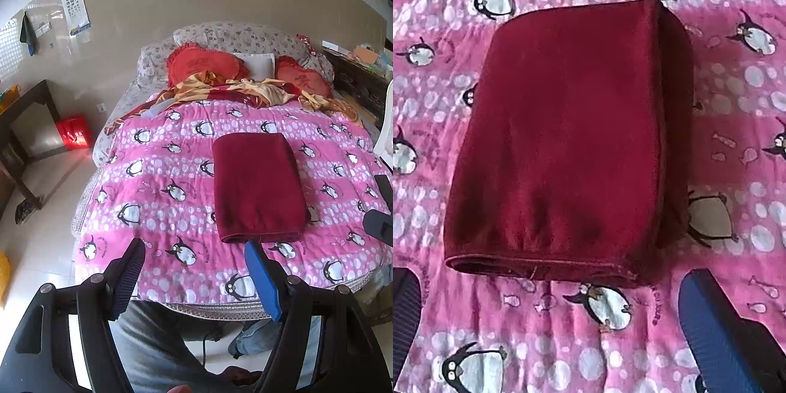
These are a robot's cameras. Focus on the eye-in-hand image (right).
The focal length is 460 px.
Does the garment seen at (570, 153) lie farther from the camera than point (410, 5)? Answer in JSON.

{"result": false}

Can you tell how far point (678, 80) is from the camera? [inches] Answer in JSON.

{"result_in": 15.4}

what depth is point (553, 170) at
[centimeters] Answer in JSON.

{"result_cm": 37.2}

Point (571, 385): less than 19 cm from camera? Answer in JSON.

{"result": false}

